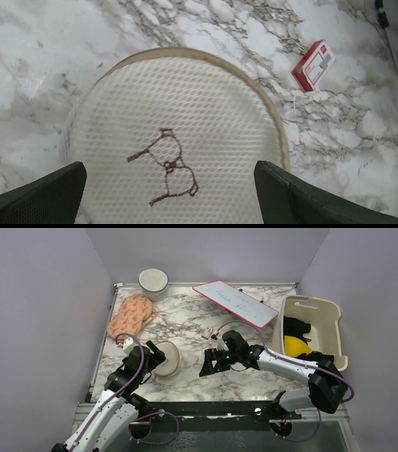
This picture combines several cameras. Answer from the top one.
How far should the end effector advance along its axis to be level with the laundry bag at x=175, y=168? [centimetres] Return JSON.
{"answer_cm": 3.1}
